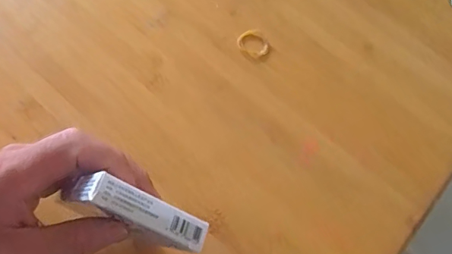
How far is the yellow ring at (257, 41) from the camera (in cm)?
42.9
